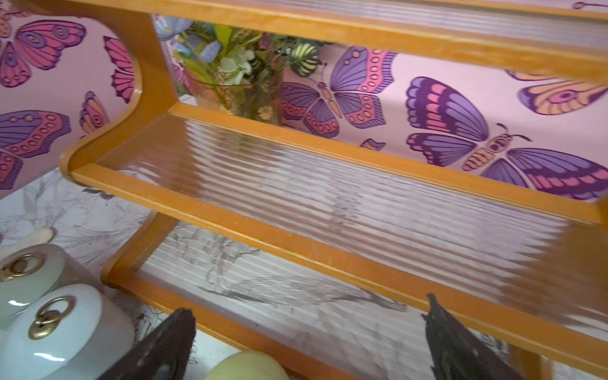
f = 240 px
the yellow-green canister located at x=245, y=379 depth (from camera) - 188 mm
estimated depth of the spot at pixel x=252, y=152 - 271 mm
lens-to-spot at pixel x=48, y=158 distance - 520 mm
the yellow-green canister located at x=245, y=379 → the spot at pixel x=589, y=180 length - 601 mm
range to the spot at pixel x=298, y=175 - 250 mm
